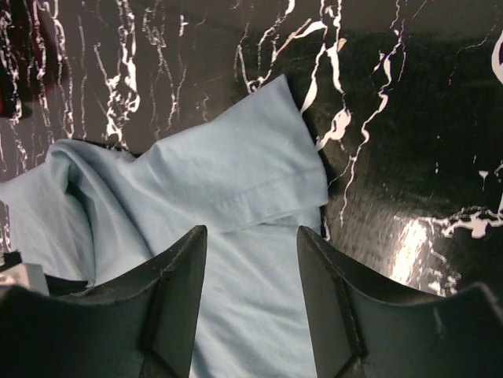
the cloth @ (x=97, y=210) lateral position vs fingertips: 19.9 cm left.
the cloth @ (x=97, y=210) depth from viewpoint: 39.1 cm.
